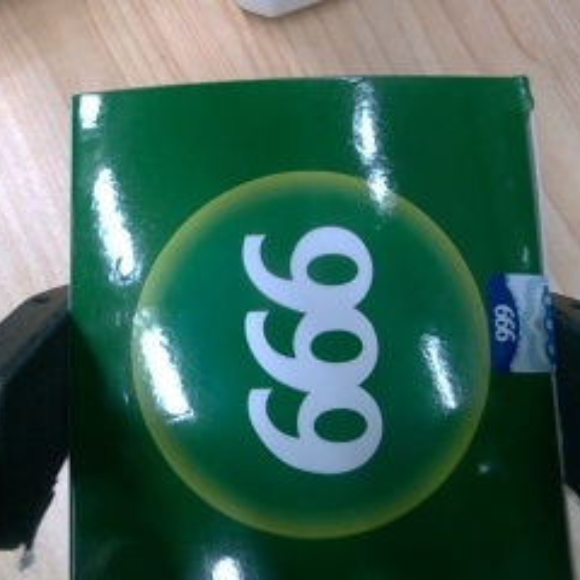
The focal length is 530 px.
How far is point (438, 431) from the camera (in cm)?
7.9
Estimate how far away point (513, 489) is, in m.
0.079
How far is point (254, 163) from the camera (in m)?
0.083
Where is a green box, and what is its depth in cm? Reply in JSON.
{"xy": [315, 438], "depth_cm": 7.9}
